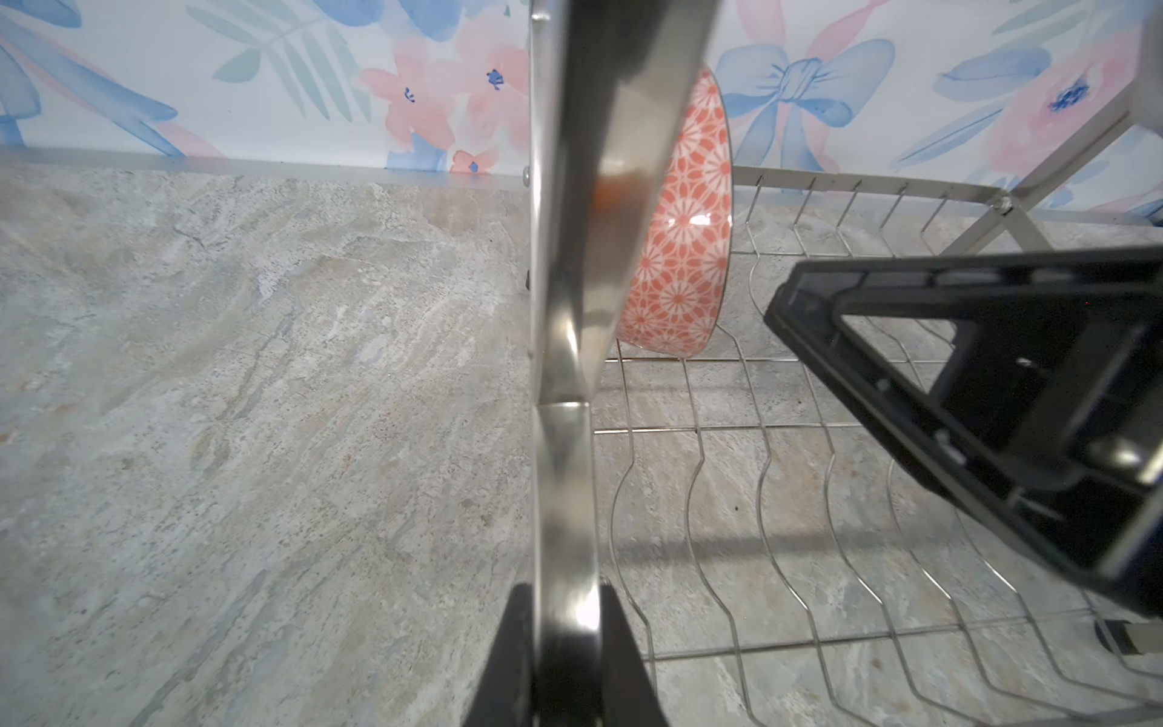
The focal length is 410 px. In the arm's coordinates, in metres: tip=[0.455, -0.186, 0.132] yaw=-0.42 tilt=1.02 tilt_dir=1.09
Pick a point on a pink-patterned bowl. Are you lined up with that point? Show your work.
Pink-patterned bowl: pixel (680, 278)
Going straight down, the gripper lands at: (569, 608)
Error right in the picture ≈ 0.041 m
Error up in the picture ≈ 0.098 m
Picture right, in the arm's axes = (cos(yaw), sin(yaw)) = (cos(-0.42), sin(-0.42)) = (0.913, -0.408)
Picture up, in the arm's axes = (-sin(yaw), cos(yaw)) = (0.408, 0.913)
Move = error right · picture right + error up · picture up = 0.041 · (0.913, -0.408) + 0.098 · (0.408, 0.913) = (0.077, 0.073) m
Goal = tip + move = (0.455, -0.186) + (0.077, 0.073) = (0.532, -0.113) m
Distance to move = √(0.077² + 0.073²) = 0.106 m
Lined up (within 0.02 m)? 0.106 ≥ 0.02, so no
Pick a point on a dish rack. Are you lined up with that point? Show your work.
Dish rack: pixel (975, 664)
Going straight down, the gripper lands at: (569, 608)
Error right in the picture ≈ 0.223 m
Error up in the picture ≈ -0.016 m
Picture right, in the arm's axes = (cos(yaw), sin(yaw)) = (cos(-0.42), sin(-0.42)) = (0.913, -0.408)
Picture up, in the arm's axes = (-sin(yaw), cos(yaw)) = (0.408, 0.913)
Move = error right · picture right + error up · picture up = 0.223 · (0.913, -0.408) + (-0.016) · (0.408, 0.913) = (0.197, -0.106) m
Goal = tip + move = (0.455, -0.186) + (0.197, -0.106) = (0.652, -0.292) m
Distance to move = √(0.197² + (-0.106)²) = 0.224 m
Lined up (within 0.02 m)? 0.224 ≥ 0.02, so no
